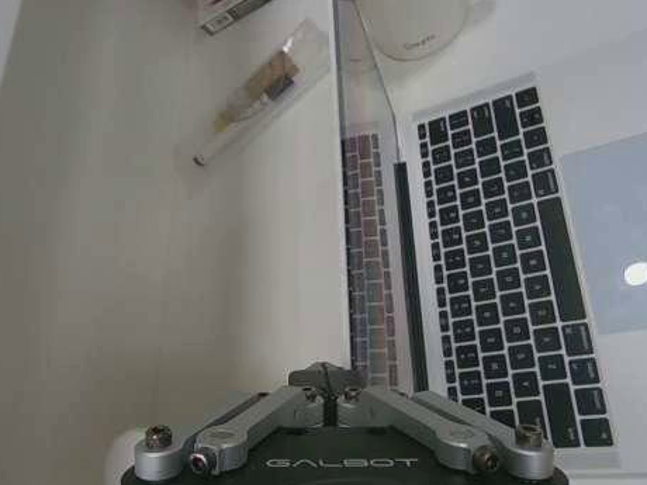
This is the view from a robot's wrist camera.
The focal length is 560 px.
- measured distance point (94,56) to point (588,255) (inches): 20.2
- camera range to point (123,229) (inches): 22.3
- front-most of point (588,255), point (94,56): point (588,255)
- distant one of point (20,332), point (92,61): point (92,61)
- further back: point (626,256) or point (207,272): point (207,272)
